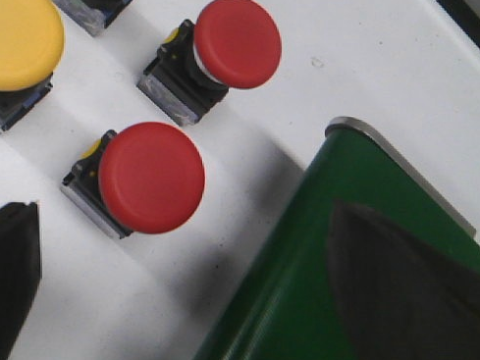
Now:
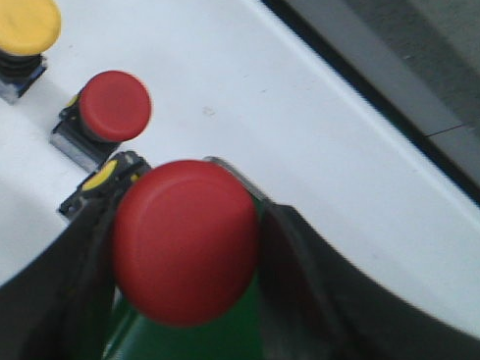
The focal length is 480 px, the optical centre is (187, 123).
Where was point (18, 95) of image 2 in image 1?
[104, 24]
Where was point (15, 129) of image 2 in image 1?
[97, 68]
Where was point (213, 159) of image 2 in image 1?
[349, 120]
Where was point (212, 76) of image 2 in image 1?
[323, 19]
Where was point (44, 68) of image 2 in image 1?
out of view
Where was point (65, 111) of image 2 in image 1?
[164, 47]
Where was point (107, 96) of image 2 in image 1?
[228, 28]
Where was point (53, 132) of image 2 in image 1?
[145, 74]
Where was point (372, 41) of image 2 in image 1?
out of view
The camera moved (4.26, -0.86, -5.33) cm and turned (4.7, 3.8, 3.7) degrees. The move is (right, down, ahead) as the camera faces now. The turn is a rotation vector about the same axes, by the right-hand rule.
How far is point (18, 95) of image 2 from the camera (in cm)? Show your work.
Same point in image 1: (104, 24)
Lens distortion: small
With the camera's turn undone = (104, 24) rotated by (-4.7, -3.8, -3.7) degrees = (67, 70)
Disparity in x = 67 − 18 = 49 px
Pixels from centre = 67 − 187 = -120 px
Depth = (focal length × move right − pixels from centre × move ahead) ÷ disparity = (480 × 4.26 − (-120) × (-5.33)) ÷ 49 = (2044.8 − 639.6) ÷ 49 = 1405.2 ÷ 49 = 28.7 cm
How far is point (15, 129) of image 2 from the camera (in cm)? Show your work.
Same point in image 1: (97, 68)
Lens distortion: small
With the camera's turn undone = (97, 68) rotated by (-4.7, -3.8, -3.7) degrees = (62, 114)
Disparity in x = 62 − 15 = 47 px
Pixels from centre = 62 − 187 = -125 px
Depth = (focal length × move right − pixels from centre × move ahead) ÷ disparity = (480 × 4.26 − (-125) × (-5.33)) ÷ 47 = (2044.8 − 666.25) ÷ 47 = 1378.55 ÷ 47 = 29.3 cm
